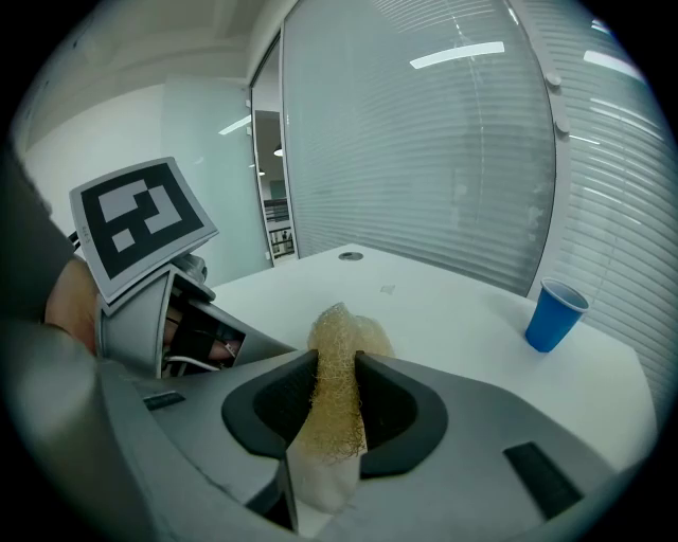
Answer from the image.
<question>i need the depth for the spot at <232, 175>
Answer in mm. Digits only.</question>
<answer>1295</answer>
<question>So how far away from us is the small round fitting located at <350, 256> in this picture? Answer in mm. Digits only.</question>
<answer>424</answer>
<question>Where along the depth axis is the spot at <387, 321>, counting from the camera? Answer in mm. Digits only.</question>
<answer>202</answer>
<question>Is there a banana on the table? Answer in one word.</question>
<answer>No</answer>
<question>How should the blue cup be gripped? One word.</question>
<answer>Gently</answer>
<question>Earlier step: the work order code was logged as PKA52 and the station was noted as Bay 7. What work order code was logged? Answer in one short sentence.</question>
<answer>The work order code logged was PKA52.</answer>
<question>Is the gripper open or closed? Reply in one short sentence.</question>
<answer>The gripper is closed around a tan, fuzzy object.</answer>
<question>What depth would a depth sensor at the camera report for the spot located at <339, 328>? Answer in mm. Digits only.</question>
<answer>105</answer>
